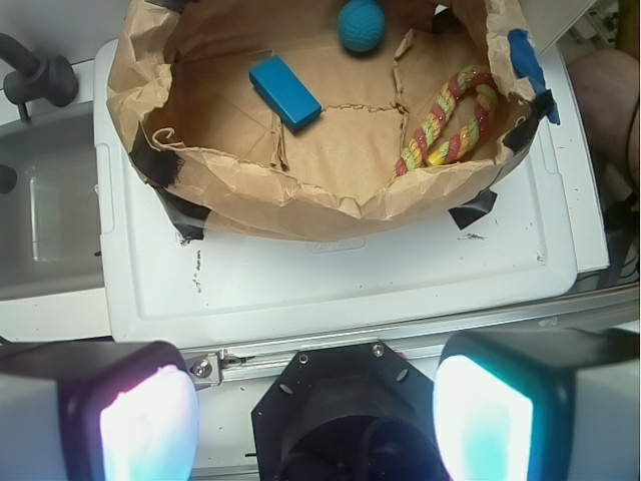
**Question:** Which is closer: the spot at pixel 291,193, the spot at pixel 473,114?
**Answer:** The spot at pixel 291,193

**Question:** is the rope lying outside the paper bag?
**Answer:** no, it's inside the bag

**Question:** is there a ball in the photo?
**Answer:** yes, there is

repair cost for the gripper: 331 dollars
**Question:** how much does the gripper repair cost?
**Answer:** 331 dollars

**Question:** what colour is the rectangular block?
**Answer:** blue

